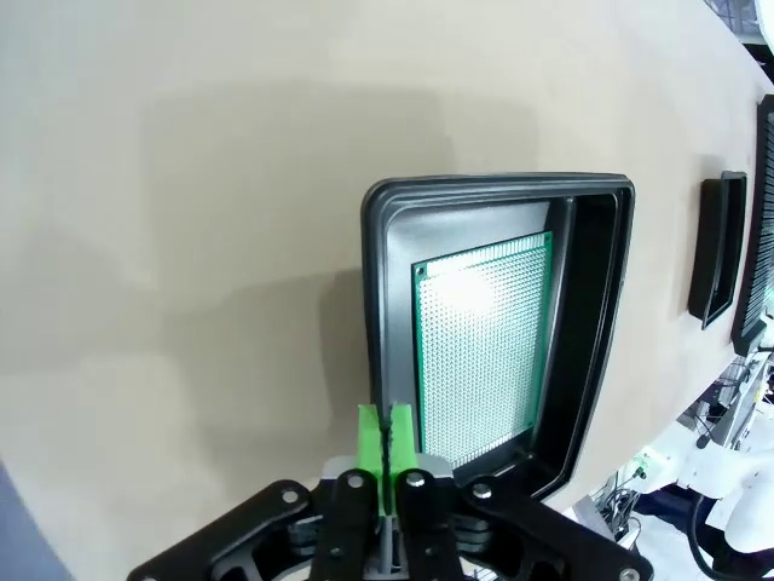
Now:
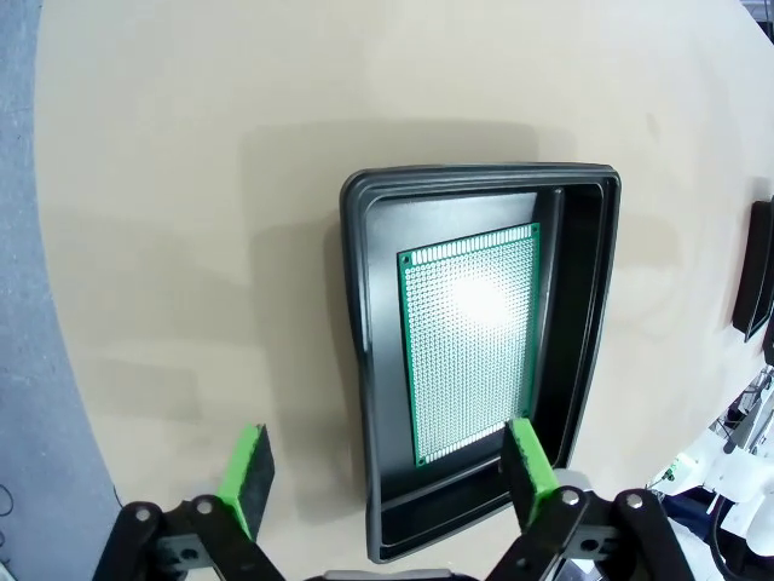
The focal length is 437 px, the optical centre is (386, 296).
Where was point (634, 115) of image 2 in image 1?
[531, 81]
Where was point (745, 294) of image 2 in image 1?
[700, 279]
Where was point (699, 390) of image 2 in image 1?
[656, 381]
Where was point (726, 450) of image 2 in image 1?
[699, 445]
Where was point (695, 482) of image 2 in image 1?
[669, 479]
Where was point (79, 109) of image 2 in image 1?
out of view
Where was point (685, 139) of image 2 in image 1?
[604, 109]
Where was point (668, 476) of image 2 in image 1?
[639, 474]
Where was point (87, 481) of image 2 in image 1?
hidden
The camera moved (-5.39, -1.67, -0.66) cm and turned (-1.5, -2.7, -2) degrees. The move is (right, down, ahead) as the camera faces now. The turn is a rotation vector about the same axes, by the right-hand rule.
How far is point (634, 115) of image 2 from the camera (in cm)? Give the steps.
In image 1: (531, 81)
Lens distortion: too large to triangulate
Depth by eye: about 22.6 cm
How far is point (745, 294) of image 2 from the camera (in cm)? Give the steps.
In image 1: (700, 279)
Lens distortion: too large to triangulate
Depth by eye: about 41.1 cm
